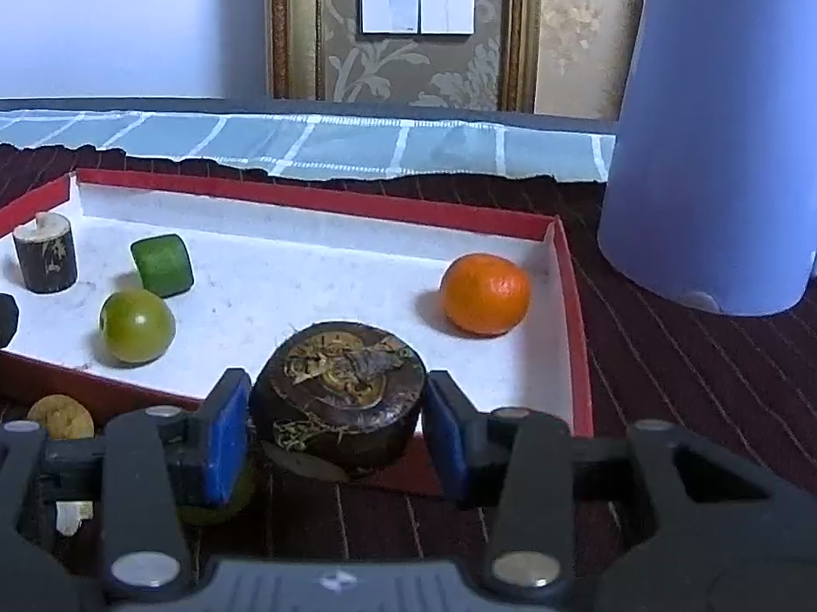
Suppose you tipped the photo onto its side so its top edge faced right. Which of the tall blue electric kettle or the dried crown would sit nearer the left edge?
Answer: The dried crown.
To make space for a caption beside the tall blue electric kettle, away from the dried crown, should the image be padded on the right or left edge?
Answer: Right.
Reading this photo left to right like a line of text, which comes first, the tall blue electric kettle or the dried crown?
Answer: The dried crown.
